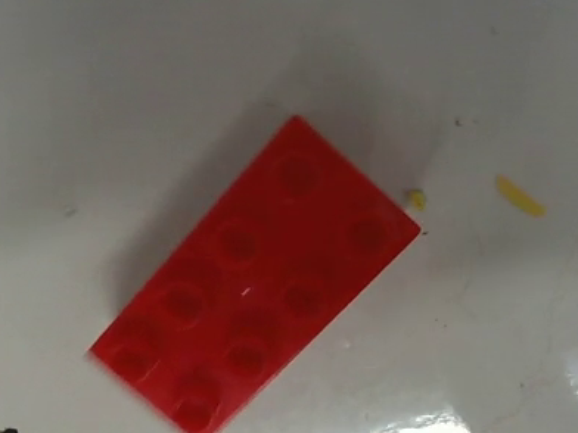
Q1. Would a 2 inches slot accommodate the red lego widthwise?
A1. yes

Q2. Depth reading at the red lego? Use inches. Digits only.
A2. 4.2

Q3. Please, the length of the red lego? Use inches. Digits only.
A3. 2.4

